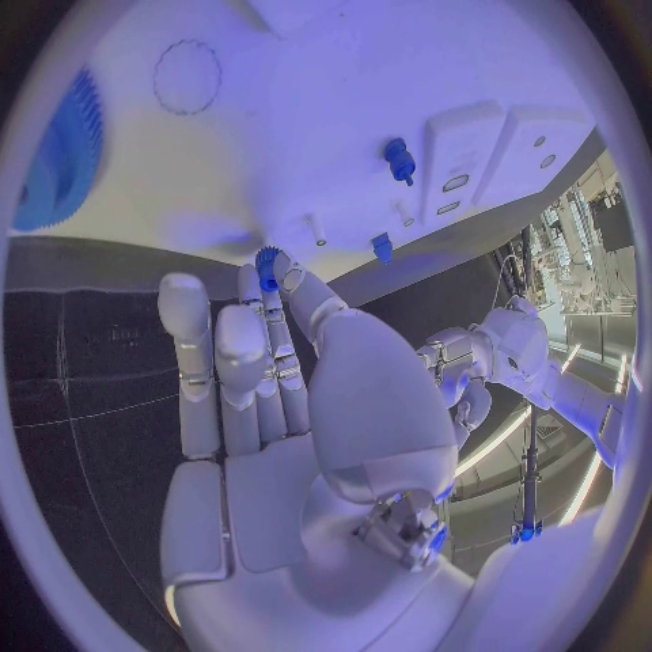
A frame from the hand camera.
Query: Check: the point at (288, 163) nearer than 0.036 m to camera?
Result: Nope
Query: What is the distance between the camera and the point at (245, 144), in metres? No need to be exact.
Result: Depth: 0.06 m.
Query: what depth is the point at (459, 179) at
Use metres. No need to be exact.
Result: About 0.10 m.
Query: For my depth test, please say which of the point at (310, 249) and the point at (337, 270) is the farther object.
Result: The point at (337, 270).
